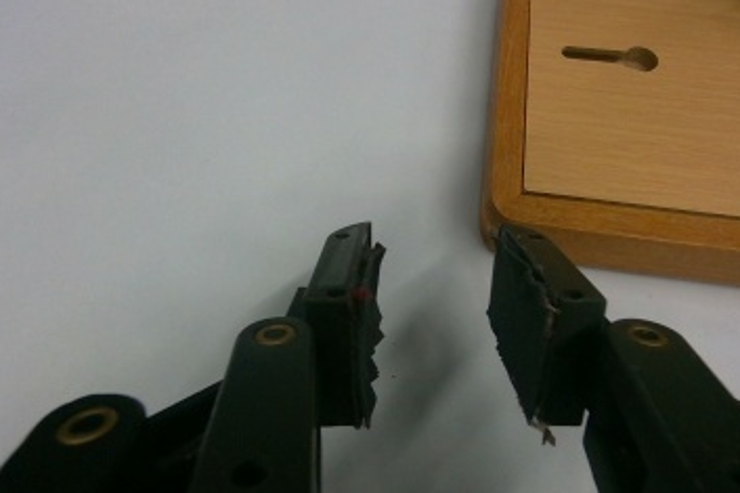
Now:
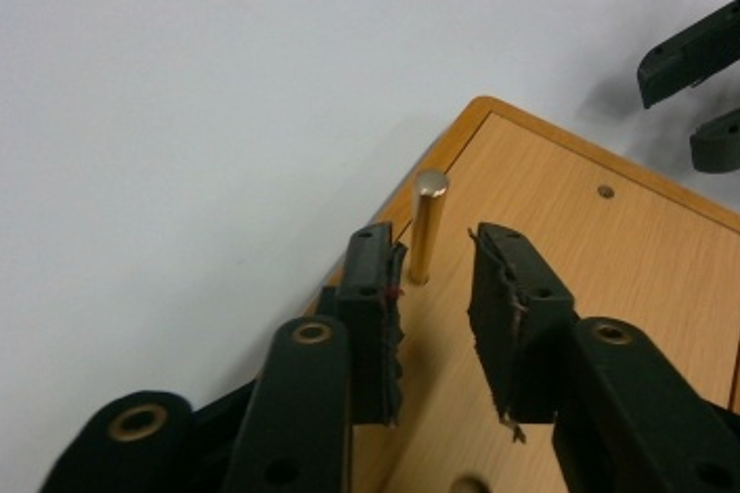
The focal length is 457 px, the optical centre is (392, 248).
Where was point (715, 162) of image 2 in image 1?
moved
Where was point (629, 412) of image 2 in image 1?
on the gripper
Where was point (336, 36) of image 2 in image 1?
out of view
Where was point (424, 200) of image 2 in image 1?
moved
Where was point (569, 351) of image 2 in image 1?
on the gripper
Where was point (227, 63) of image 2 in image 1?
out of view
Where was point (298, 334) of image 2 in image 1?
on the gripper
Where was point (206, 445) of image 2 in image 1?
on the gripper
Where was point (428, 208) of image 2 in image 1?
moved
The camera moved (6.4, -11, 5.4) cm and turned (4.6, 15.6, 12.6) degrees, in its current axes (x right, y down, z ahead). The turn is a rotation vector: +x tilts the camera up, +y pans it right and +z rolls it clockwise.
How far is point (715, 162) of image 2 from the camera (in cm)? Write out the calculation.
Same point in image 1: it moved, so can't triangulate
Estimated depth ~ 16.0 cm
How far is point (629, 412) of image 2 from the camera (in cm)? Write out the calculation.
Same point in image 1: it moves with the camera, so can't triangulate
Estimated depth ~ 5.4 cm
